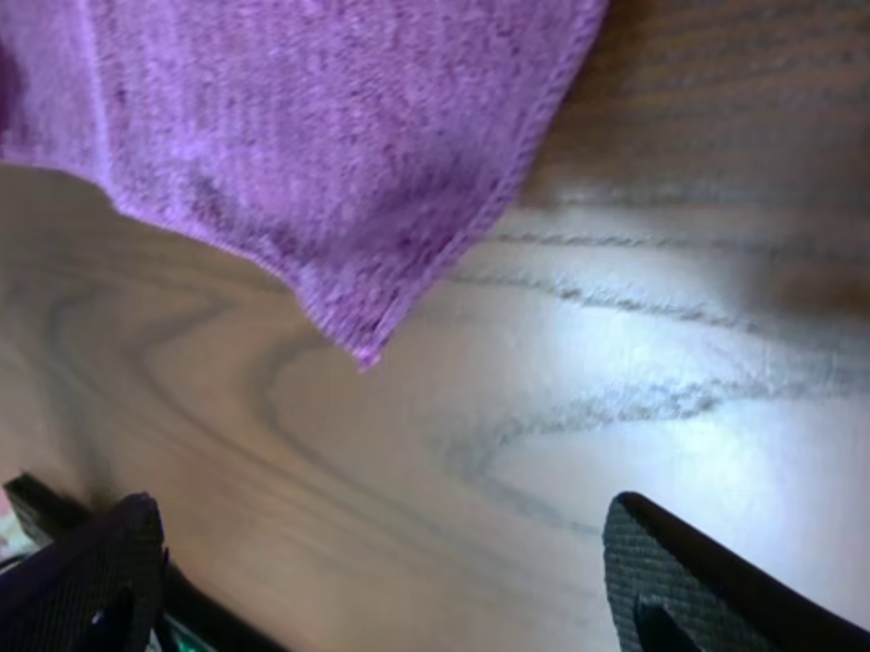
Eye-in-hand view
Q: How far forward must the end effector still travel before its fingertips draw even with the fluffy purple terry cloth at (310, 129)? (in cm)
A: The fluffy purple terry cloth at (310, 129) is 8.8 centimetres ahead.
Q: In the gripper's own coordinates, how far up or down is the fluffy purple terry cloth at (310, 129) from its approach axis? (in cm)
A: The TCP, moving up or down in the gripper's frame to center on the fluffy purple terry cloth at (310, 129), needs to go 5.4 centimetres up.
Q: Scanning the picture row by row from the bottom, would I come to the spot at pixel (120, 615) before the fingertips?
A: Yes.
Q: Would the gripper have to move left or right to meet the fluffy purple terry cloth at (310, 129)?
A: Left, judging by the image.
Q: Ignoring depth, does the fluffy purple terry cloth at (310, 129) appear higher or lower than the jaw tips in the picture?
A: The fluffy purple terry cloth at (310, 129) is higher in the picture.
